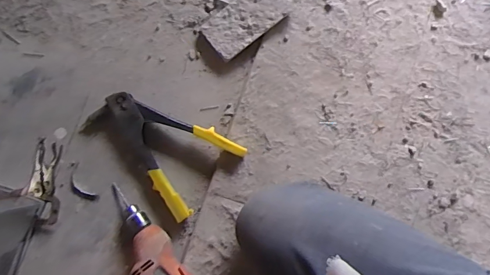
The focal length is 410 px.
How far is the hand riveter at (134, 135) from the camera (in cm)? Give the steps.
Endpoints: (105, 98), (246, 152)
Physical size ≈ 25.4 cm
Size in the image = √((246 − 105)² + (152 − 98)²) = 151 px
Depth = focal length × physical size ÷ size in the image = 410 × 25.4 ÷ 151 = 69.0 cm
